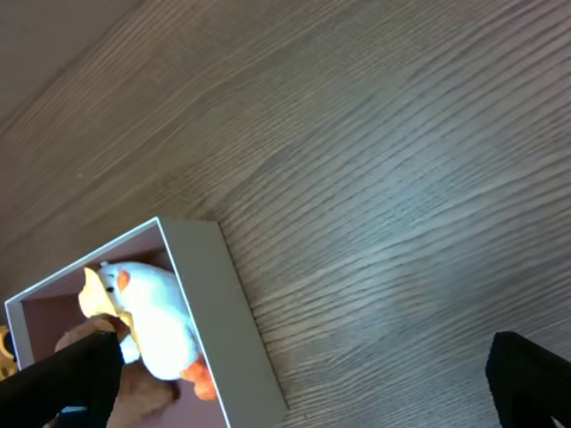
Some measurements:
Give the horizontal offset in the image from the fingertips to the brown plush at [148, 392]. left: 5.6 in
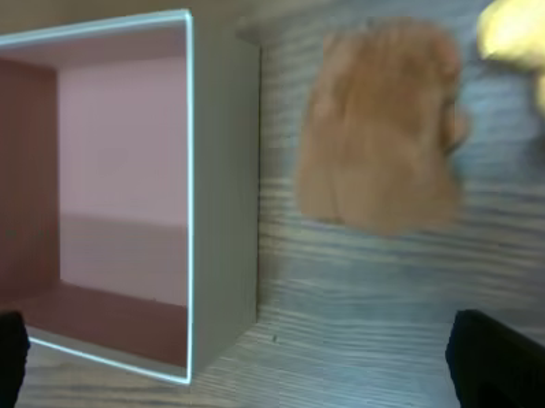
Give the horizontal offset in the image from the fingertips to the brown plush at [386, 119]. right: 2.7 in
